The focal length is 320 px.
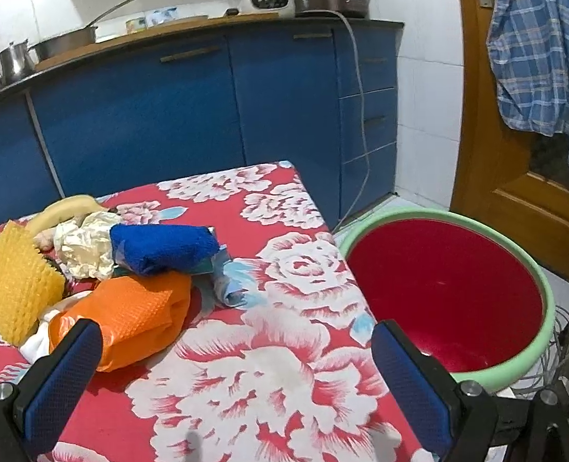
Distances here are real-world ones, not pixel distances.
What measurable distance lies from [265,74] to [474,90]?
0.74 meters

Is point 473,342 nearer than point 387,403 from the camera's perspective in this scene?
No

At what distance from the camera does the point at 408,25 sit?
986 mm

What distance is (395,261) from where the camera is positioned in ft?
1.32

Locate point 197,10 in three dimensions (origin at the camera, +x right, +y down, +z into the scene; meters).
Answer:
(-0.308, -0.869, 1.001)

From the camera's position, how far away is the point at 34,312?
0.601 ft

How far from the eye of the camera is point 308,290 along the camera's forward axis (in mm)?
265

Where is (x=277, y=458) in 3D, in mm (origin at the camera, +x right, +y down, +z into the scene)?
(1, 131, 151)

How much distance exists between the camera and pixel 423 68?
104.5cm

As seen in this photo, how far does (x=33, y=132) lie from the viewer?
0.47m

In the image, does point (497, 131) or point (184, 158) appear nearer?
point (184, 158)

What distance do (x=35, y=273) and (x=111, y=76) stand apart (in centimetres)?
51.3

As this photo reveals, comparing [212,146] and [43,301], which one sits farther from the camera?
[212,146]

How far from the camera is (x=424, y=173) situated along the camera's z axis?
1279 millimetres

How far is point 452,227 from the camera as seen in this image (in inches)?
14.61

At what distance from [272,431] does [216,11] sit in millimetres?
1365

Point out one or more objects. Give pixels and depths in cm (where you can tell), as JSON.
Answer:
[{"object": "yellow net", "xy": [16, 285]}, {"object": "crinkled pale wrapper", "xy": [84, 252], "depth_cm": 24.7}]

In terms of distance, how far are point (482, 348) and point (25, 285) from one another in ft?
1.73
